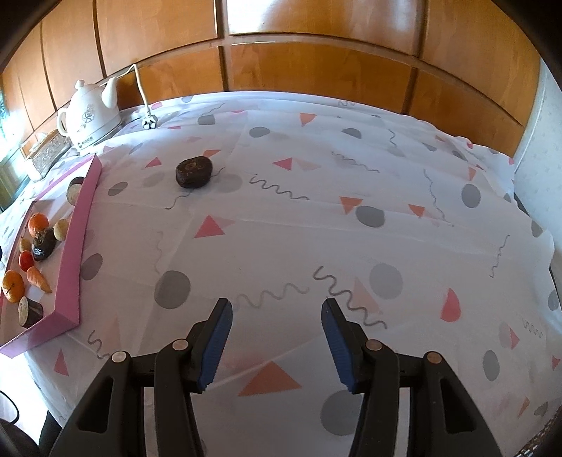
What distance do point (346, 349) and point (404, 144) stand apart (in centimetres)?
31.2

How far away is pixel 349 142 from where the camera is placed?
0.267 metres

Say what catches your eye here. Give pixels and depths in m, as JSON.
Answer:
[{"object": "desk", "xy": [316, 229], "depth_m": 0.183}]

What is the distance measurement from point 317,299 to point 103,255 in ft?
0.649

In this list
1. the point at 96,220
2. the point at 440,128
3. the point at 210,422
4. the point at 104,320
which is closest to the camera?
the point at 210,422

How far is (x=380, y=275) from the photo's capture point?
0.154 metres

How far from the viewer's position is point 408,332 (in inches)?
4.89

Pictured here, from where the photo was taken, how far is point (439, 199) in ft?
0.679

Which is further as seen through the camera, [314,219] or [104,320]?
[314,219]

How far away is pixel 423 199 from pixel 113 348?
0.337m

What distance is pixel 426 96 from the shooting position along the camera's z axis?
0.915ft

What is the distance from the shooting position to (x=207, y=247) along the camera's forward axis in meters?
0.169

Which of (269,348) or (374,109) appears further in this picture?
(374,109)

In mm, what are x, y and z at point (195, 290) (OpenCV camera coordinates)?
(-59, 32, 146)

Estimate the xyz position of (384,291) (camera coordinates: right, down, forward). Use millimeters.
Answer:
(81, 35, 146)

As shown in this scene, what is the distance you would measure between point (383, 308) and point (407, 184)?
0.172m

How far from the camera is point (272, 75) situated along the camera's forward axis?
33.0 centimetres

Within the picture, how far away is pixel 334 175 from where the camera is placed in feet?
0.752
